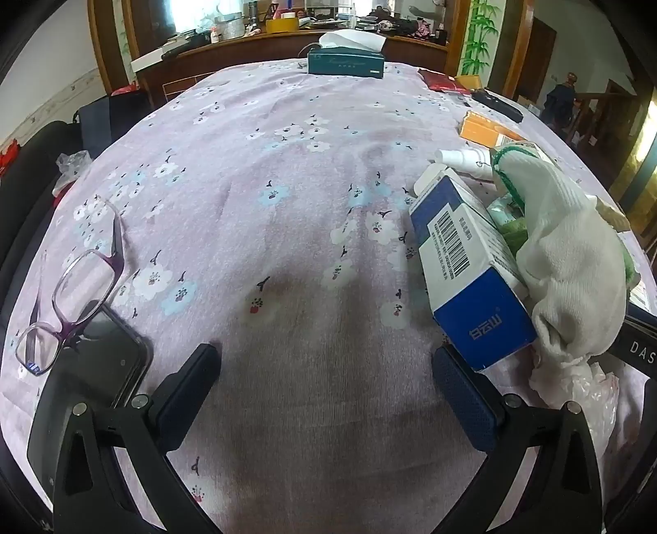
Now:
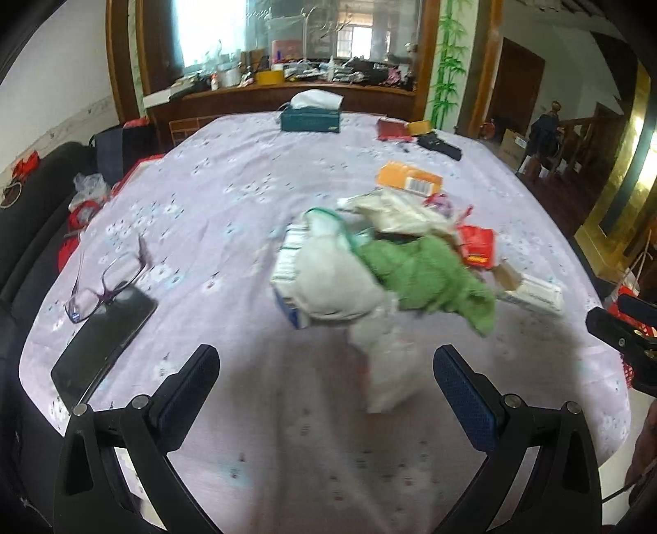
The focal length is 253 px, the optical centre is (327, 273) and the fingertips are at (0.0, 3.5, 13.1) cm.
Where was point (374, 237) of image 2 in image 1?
[511, 213]
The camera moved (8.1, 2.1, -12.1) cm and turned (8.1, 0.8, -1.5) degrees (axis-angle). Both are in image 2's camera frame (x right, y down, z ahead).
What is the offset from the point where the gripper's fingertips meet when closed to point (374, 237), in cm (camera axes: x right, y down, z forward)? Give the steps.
Same point in image 1: (511, 213)
Lens distortion: too large to triangulate
Depth by eye ≈ 27.0 cm
Right of the camera ≈ 5.2 cm
Down from the camera ≈ -3.9 cm
From the fingertips = (right, down, depth) - fingertips = (5.2, -3.9, 27.0) - (0.0, 3.5, 13.1) = (5.2, -7.4, 13.9) cm
Between the fingers? no
